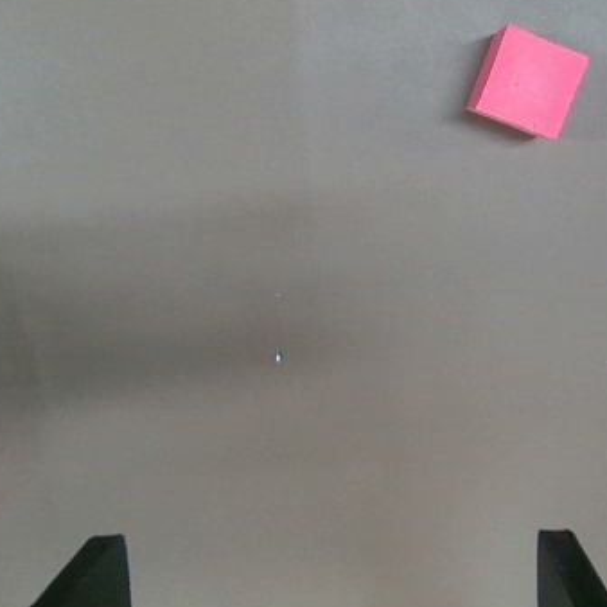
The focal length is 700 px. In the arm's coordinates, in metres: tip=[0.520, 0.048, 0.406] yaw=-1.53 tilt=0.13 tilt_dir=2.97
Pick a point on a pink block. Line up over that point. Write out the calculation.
Pink block: at (528, 81)
Where the gripper would land: (374, 244)
Gap right in the picture ~ 0.108 m
Gap up in the picture ~ 0.121 m
Picture right, in the arm's axes = (cos(yaw), sin(yaw)) = (cos(-1.53), sin(-1.53)) = (0.041, -0.999)
Picture up, in the arm's axes = (-sin(yaw), cos(yaw)) = (0.999, 0.041)
Move = gap right * picture right + gap up * picture up = 0.108 * (0.041, -0.999) + 0.121 * (0.999, 0.041) = (0.125, -0.103) m
Goal = tip + move = (0.520, 0.048) + (0.125, -0.103) = (0.645, -0.055) m
Distance to move = sqrt(0.125**2 + (-0.103)**2) = 0.162 m
Lined up already (within 0.02 m)? 0.162 >= 0.02, so no
